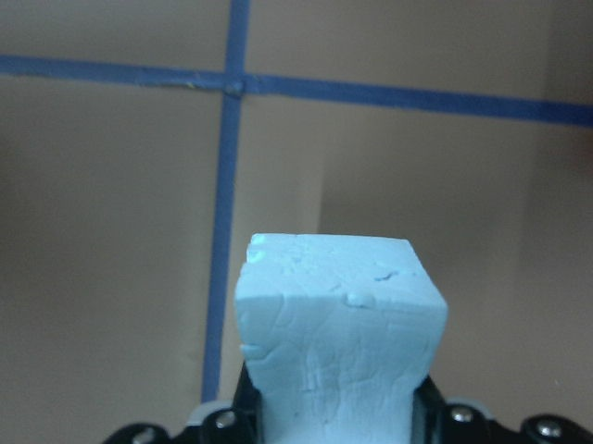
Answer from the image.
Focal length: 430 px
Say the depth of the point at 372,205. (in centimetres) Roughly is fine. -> It's about 22 cm away.
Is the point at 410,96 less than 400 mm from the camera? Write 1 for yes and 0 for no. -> 1
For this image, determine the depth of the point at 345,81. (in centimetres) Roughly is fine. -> Maybe 21 cm.
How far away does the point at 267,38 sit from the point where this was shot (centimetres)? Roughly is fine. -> I'd estimate 21 cm.
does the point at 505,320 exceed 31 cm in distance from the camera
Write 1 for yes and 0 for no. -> 0
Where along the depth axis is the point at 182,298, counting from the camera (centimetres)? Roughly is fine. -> Depth: 24 cm.
